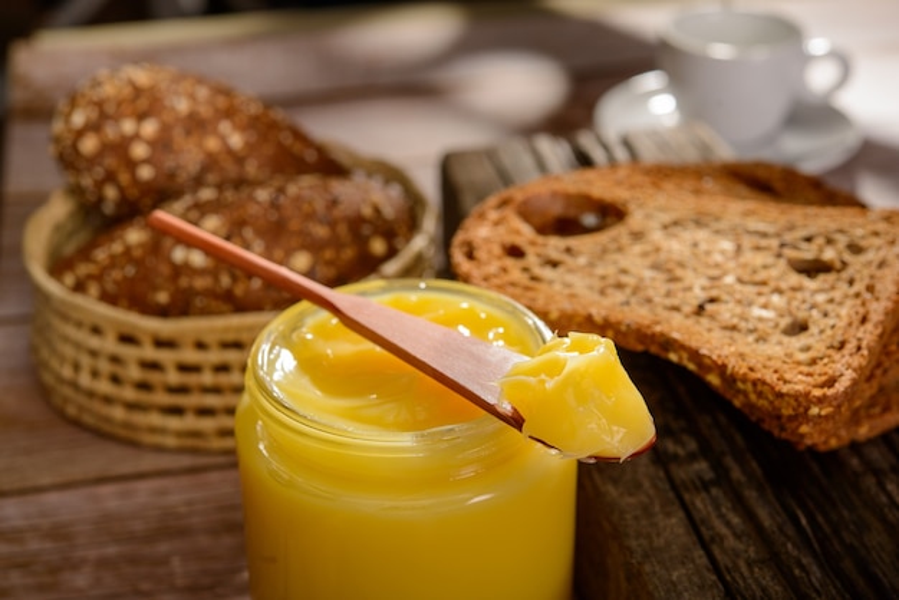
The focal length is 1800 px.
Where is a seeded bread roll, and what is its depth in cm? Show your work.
Position in the image: (254, 224)
Opposite edges: (62, 282), (412, 210)
Size in the image = √((412 - 62)² + (282 - 210)²) = 357 px
Actual size ≈ 13.6 cm
Distance = focal length × actual size / size in the image = 1800 × 13.6 / 357 = 68.6 cm
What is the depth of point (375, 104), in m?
0.95
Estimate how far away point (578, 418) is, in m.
0.50
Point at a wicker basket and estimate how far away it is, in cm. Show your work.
Position in the image: (150, 349)
Opposite edges: (35, 358), (431, 272)
Size in the image = √((431 - 35)² + (358 - 272)²) = 405 px
Actual size ≈ 15.0 cm
Distance = focal length × actual size / size in the image = 1800 × 15.0 / 405 = 66.7 cm
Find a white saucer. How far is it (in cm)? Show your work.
Position in the image: (792, 145)
Opposite edges: (599, 102), (860, 145)
Size in the image = √((860 - 599)² + (145 - 102)²) = 265 px
Actual size ≈ 13.0 cm
Distance = focal length × actual size / size in the image = 1800 × 13.0 / 265 = 88.3 cm
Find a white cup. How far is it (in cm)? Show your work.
Position in the image: (744, 71)
Opposite edges: (658, 59), (840, 85)
Size in the image = √((840 - 658)² + (85 - 59)²) = 184 px
Actual size ≈ 8.9 cm
Distance = focal length × actual size / size in the image = 1800 × 8.9 / 184 = 87.1 cm
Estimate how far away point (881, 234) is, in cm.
62.8
